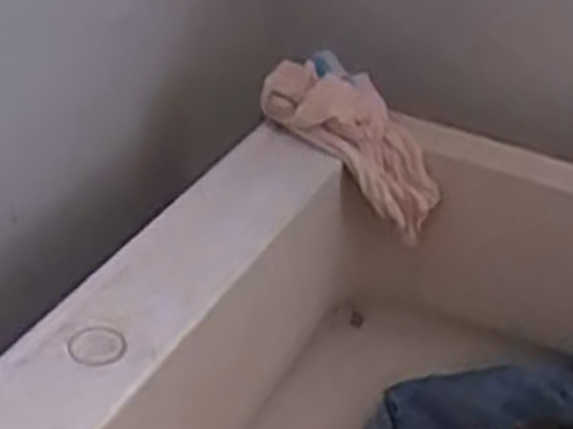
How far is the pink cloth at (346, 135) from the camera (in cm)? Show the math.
Endpoints: (277, 64), (438, 205)
True span ≈ 17.8 cm
Span in the image = sqrt((438 - 277)^2 + (205 - 64)^2) = 214 px
Focal length ≈ 1080 px
Depth = focal length * true span / span in the image = 1080 * 17.8 / 214 = 89.8 cm
